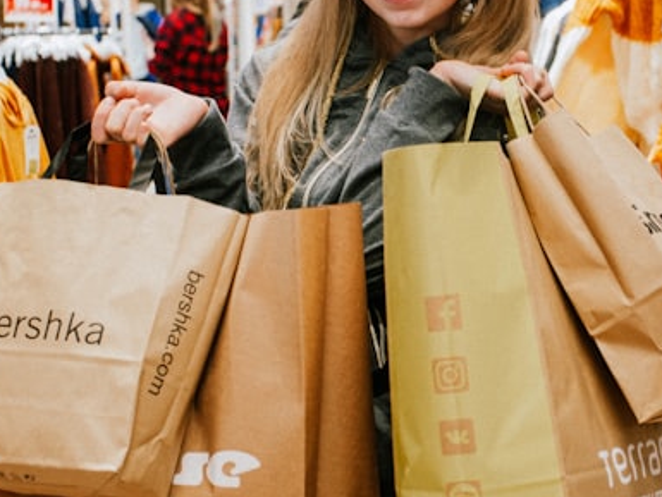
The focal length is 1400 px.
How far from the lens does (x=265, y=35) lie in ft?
45.9

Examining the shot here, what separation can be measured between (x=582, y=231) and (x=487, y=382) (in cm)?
17

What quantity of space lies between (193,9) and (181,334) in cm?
744

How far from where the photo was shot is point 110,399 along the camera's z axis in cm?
125

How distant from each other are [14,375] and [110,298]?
0.11 m

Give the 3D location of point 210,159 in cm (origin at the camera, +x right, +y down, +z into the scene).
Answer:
(-13, -10, 157)

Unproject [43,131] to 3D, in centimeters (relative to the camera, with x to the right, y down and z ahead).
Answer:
(-91, -37, 451)

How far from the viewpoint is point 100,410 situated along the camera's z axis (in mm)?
1253

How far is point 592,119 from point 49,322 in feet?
8.50

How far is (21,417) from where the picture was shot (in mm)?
1274

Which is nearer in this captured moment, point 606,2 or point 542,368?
point 542,368

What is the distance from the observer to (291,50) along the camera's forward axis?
174 centimetres

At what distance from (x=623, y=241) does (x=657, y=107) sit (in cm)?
263

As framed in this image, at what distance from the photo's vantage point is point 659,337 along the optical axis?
127 centimetres

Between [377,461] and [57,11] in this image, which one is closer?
[377,461]

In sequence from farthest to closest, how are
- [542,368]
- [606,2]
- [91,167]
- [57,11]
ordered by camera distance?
1. [57,11]
2. [606,2]
3. [91,167]
4. [542,368]

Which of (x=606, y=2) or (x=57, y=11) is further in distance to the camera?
(x=57, y=11)

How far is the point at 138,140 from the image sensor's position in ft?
4.90

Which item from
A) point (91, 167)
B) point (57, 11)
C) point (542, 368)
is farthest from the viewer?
point (57, 11)

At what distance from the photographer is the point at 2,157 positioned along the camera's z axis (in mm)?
3199

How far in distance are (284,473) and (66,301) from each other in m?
0.25

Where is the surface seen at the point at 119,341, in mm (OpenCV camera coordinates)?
(-188, 82, 1269)

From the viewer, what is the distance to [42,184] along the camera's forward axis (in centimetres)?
133
